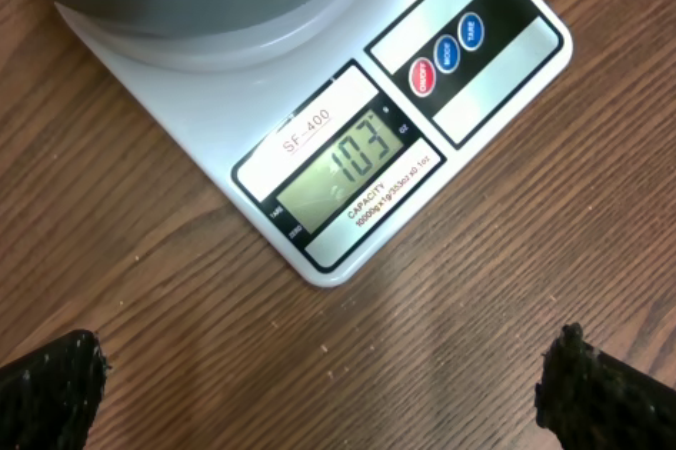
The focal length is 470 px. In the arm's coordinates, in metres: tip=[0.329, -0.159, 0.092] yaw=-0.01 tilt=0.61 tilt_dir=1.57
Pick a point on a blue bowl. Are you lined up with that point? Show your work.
Blue bowl: pixel (212, 0)
Going straight down, the gripper lands at: (330, 313)
Error right in the image: about -0.031 m
Error up in the image: about 0.087 m
Image right, in the arm's axes = (cos(yaw), sin(yaw)) = (cos(-0.01), sin(-0.01)) = (1.000, -0.010)
Image up, in the arm's axes = (-sin(yaw), cos(yaw)) = (0.010, 1.000)
Move = error right * image right + error up * image up = -0.031 * (1.000, -0.010) + 0.087 * (0.010, 1.000) = (-0.030, 0.087) m
Target = tip + move = (0.329, -0.159) + (-0.030, 0.087) = (0.299, -0.072) m
Distance to move = sqrt((-0.030)^2 + 0.087^2) = 0.092 m
Lined up (within 0.02 m)? 0.092 >= 0.02, so no
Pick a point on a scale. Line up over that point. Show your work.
Scale: pixel (330, 107)
Going straight down, the gripper lands at: (330, 313)
Error right in the image: about 0.000 m
Error up in the image: about 0.081 m
Image right, in the arm's axes = (cos(yaw), sin(yaw)) = (cos(-0.01), sin(-0.01)) = (1.000, -0.010)
Image up, in the arm's axes = (-sin(yaw), cos(yaw)) = (0.010, 1.000)
Move = error right * image right + error up * image up = 0.000 * (1.000, -0.010) + 0.081 * (0.010, 1.000) = (0.001, 0.081) m
Target = tip + move = (0.329, -0.159) + (0.001, 0.081) = (0.330, -0.078) m
Distance to move = sqrt(0.001^2 + 0.081^2) = 0.081 m
Lined up already (within 0.02 m)? 0.081 >= 0.02, so no
